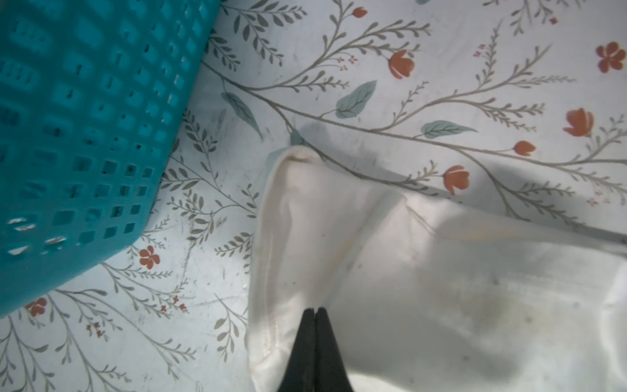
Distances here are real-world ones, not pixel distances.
the point at (x=341, y=127) / the point at (x=453, y=167) distance - 0.071 meters
estimated depth of the point at (x=453, y=167) - 0.132 meters
camera range to the point at (x=278, y=144) - 0.142 meters
the point at (x=341, y=127) camera range - 0.139 meters
the point at (x=544, y=63) z distance from camera - 0.130 meters
more remote of the point at (x=554, y=221) and the point at (x=131, y=356) - the point at (x=131, y=356)
camera depth of the point at (x=568, y=116) - 0.127 meters
